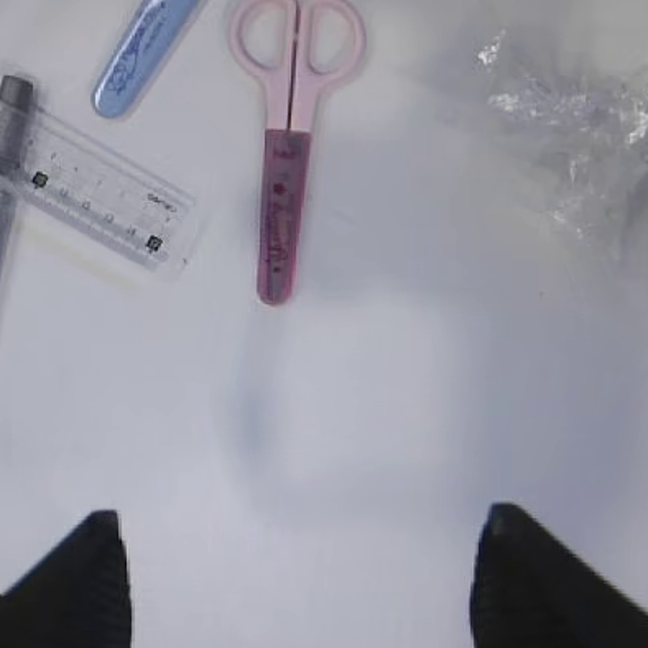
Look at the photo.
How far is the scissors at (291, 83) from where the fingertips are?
Estimated at 24.4 centimetres.
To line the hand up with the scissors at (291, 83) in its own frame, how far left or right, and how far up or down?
Move 0.3 centimetres right and 4.1 centimetres up.
